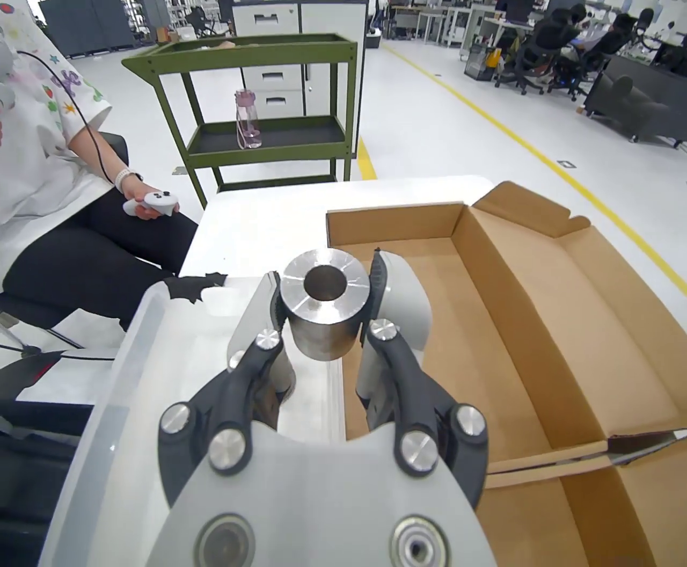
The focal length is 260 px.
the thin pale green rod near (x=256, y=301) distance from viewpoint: Not in view
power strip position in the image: Not in view
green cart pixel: (x=251, y=103)
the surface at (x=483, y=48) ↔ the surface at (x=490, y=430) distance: 13.3 ft
